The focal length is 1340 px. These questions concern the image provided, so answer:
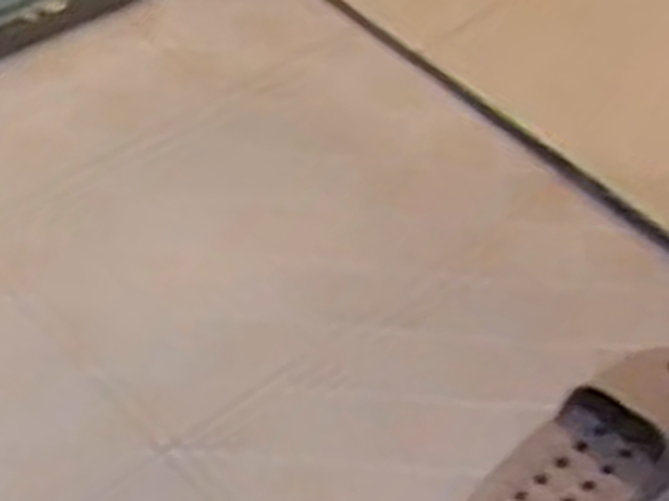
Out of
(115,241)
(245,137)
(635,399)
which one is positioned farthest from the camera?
(245,137)

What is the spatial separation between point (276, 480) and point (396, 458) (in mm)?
104

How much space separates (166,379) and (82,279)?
0.124 metres

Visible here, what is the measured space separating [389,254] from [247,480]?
0.979ft

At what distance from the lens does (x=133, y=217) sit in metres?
1.238

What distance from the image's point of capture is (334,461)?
109.8 cm

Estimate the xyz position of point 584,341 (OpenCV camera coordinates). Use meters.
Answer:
(0.227, 0.083, 1.209)

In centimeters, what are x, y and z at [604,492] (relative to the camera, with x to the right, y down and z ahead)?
(22.0, 19.8, 107.9)

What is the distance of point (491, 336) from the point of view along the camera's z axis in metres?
1.193

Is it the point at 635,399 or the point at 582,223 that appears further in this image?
the point at 582,223

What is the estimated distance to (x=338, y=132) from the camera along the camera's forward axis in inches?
54.88

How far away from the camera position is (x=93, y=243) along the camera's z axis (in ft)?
3.949

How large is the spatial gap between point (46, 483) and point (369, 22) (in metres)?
0.685

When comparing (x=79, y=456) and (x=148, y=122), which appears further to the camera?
(x=148, y=122)

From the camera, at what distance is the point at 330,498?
3.524 feet

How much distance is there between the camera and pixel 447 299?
3.997ft

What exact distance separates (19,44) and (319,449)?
2.001ft

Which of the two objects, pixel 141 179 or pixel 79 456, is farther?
pixel 141 179

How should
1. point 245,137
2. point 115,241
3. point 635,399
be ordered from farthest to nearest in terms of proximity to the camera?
point 245,137
point 115,241
point 635,399

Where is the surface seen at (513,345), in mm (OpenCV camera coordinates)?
(160, 85, 1195)

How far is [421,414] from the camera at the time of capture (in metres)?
1.141

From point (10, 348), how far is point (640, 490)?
539 millimetres

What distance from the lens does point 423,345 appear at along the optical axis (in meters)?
1.175
